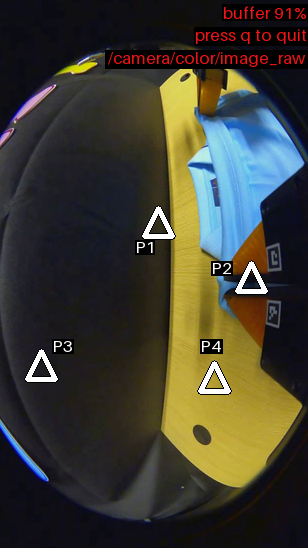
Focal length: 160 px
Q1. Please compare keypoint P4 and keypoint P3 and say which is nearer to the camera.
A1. keypoint P3

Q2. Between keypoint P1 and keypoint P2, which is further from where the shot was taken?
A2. keypoint P1

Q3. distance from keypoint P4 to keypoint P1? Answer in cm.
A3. 24.5 centimeters

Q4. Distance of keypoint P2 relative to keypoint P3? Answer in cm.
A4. 20.5 centimeters

